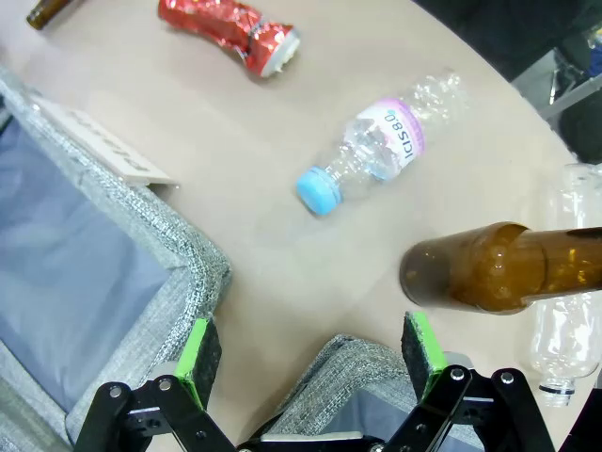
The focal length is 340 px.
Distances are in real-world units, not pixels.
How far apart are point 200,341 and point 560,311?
1.172ft

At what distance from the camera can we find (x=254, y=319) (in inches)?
9.60

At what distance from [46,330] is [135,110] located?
19.7 centimetres

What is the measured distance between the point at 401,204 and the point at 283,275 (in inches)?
4.37

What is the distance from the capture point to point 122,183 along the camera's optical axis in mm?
148

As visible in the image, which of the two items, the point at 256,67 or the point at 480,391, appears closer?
the point at 480,391

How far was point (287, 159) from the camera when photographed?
26.2cm

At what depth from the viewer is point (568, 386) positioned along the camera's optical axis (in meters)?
0.28

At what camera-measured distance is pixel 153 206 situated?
155 millimetres

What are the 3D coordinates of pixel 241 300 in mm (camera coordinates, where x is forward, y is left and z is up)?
(244, 44, -50)

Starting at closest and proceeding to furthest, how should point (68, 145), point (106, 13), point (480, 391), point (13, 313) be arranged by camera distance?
point (480, 391) < point (68, 145) < point (13, 313) < point (106, 13)

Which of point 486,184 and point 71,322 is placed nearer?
point 71,322

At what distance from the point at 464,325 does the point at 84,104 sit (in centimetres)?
38.7

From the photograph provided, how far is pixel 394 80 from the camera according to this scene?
28.5 centimetres

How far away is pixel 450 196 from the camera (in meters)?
0.28

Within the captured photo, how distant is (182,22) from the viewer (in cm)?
23.8

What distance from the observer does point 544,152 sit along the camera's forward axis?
0.30 meters

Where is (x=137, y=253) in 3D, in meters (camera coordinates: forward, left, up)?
(0.231, 0.121, -0.015)

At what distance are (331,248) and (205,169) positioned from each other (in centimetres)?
11.4

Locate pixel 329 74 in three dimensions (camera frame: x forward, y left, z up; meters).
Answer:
(0.277, -0.025, 0.139)

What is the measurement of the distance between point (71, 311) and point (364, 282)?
0.761ft

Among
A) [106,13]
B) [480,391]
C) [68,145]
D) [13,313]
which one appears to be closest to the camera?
[480,391]

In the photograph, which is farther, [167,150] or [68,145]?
[167,150]
